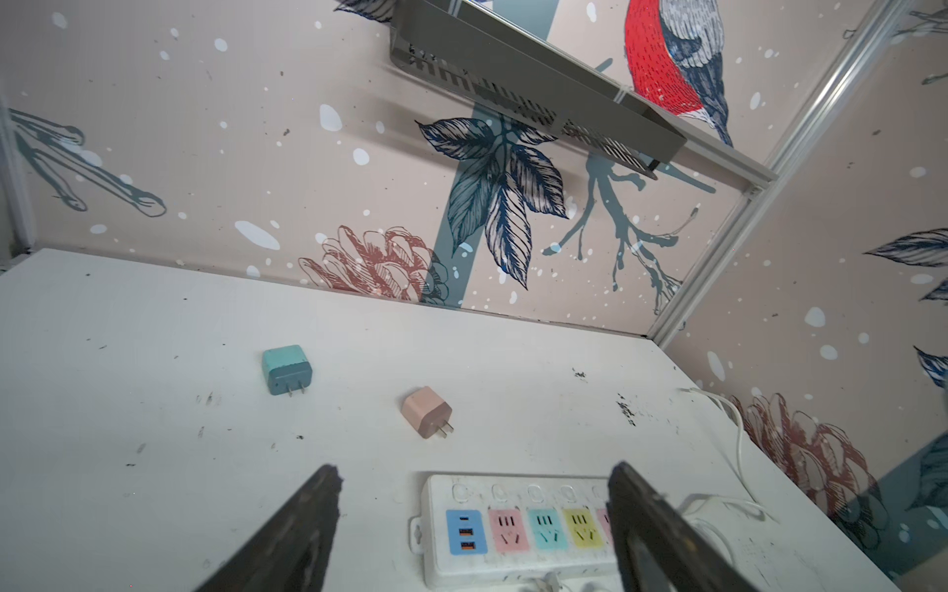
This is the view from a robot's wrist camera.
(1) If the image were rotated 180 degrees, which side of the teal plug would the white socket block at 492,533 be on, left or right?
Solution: Left
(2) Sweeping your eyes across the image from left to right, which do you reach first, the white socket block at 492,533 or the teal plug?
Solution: The teal plug
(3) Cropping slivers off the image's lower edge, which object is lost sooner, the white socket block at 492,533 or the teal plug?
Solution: The white socket block
